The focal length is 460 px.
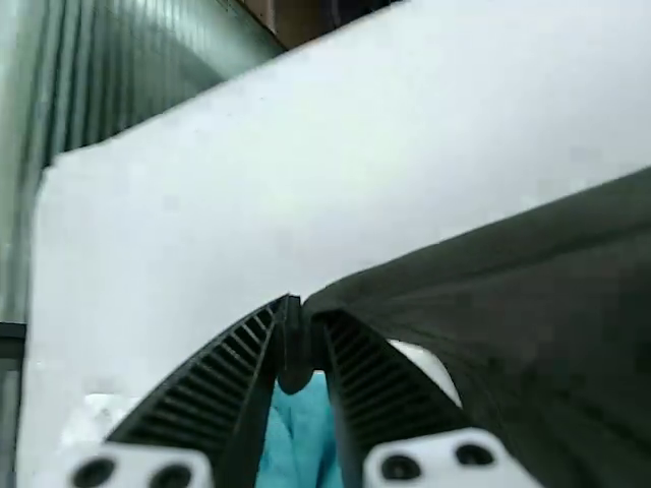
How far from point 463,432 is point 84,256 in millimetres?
444

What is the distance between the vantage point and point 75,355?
0.416m

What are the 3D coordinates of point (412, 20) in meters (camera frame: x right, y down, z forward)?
(0.065, -0.166, 0.344)

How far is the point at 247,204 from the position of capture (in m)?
0.372

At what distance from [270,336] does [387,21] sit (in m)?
0.314

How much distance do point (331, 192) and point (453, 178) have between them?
0.291ft

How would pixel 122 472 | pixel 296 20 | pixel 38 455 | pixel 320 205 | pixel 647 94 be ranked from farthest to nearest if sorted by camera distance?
pixel 296 20
pixel 38 455
pixel 320 205
pixel 647 94
pixel 122 472

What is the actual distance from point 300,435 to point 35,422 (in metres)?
0.289

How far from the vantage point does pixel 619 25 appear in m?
0.277

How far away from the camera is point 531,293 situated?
0.241 metres

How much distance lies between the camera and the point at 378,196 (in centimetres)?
32.4

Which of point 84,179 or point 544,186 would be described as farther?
point 84,179

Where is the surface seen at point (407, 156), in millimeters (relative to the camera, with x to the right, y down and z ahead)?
(58, -61, 322)

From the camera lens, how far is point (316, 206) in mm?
344

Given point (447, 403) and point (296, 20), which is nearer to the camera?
point (447, 403)

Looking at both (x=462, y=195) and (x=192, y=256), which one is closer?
(x=462, y=195)

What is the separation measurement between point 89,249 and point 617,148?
0.437m

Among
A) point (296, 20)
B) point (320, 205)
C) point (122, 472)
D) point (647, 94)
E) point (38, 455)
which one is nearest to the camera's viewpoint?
point (122, 472)

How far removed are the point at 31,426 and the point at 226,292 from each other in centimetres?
24.0

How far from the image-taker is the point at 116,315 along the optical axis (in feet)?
1.332

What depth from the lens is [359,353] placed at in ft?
0.345

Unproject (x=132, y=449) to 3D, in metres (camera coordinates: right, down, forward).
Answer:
(-0.031, 0.034, 0.075)

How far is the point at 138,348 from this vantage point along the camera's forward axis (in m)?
0.385
